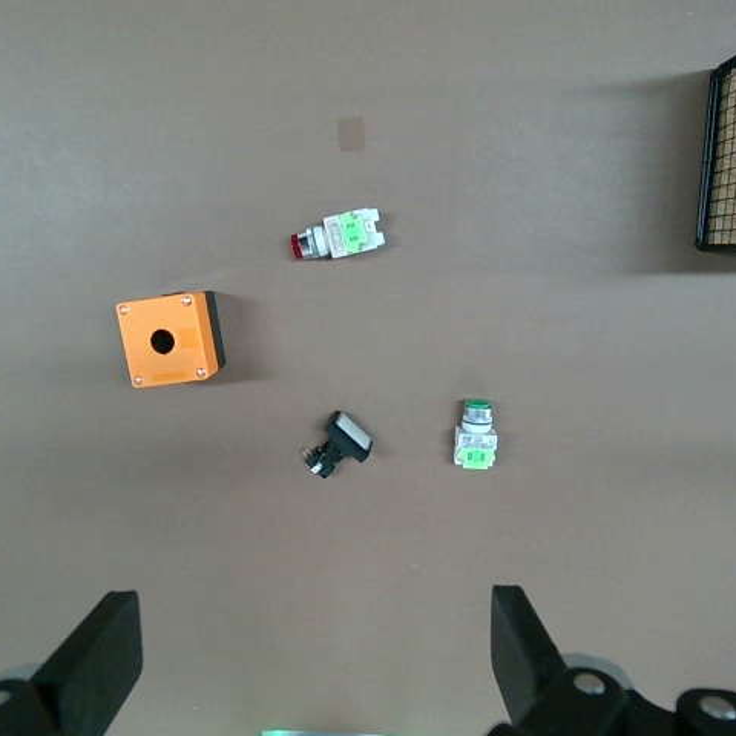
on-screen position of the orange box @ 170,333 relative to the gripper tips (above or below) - above
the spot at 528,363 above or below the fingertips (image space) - above
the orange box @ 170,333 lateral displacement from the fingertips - 6.1 inches to the left
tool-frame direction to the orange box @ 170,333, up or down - up
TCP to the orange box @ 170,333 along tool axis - 14.4 inches
